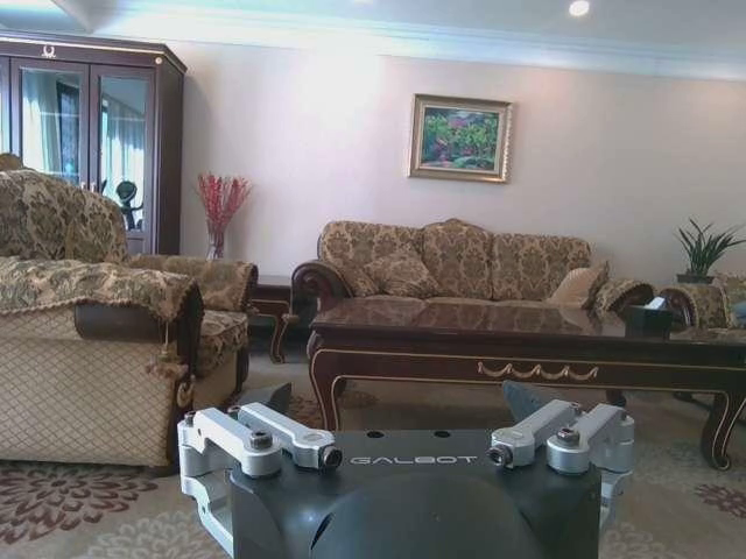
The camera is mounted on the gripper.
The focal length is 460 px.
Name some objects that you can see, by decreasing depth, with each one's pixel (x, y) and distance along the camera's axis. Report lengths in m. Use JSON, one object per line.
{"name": "framed painting", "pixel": [451, 138], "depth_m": 3.663}
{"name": "green potted plant", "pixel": [703, 248], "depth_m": 3.544}
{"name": "red flower bouquet", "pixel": [220, 197], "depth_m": 3.507}
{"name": "glass vase", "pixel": [216, 236], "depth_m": 3.479}
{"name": "patterned cushion", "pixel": [456, 253], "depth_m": 3.443}
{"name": "patterned sofa", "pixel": [469, 263], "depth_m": 3.438}
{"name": "patterned cushion", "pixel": [526, 267], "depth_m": 3.426}
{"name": "patterned cushion", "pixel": [340, 243], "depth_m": 3.389}
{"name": "patterned cushion", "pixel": [402, 273], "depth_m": 3.200}
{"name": "dark wooden cabinet", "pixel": [103, 117], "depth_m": 3.197}
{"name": "wooden side table", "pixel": [272, 297], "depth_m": 2.887}
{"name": "patterned sofa", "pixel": [708, 309], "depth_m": 2.532}
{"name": "dark tissue box", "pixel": [641, 322], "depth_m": 1.900}
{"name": "patterned cushion", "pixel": [223, 334], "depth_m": 1.768}
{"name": "patterned cushion", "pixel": [42, 216], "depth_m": 1.660}
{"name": "floral carpet", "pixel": [675, 506], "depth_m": 1.489}
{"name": "patterned sofa", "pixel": [104, 351], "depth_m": 1.442}

